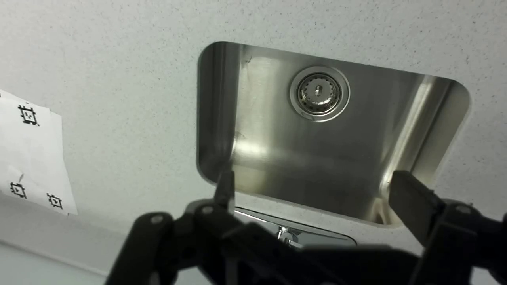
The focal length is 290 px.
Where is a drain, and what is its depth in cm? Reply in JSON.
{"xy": [319, 86], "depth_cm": 57.9}
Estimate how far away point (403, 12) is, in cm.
34.5
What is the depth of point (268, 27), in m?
0.389
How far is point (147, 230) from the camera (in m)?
0.102
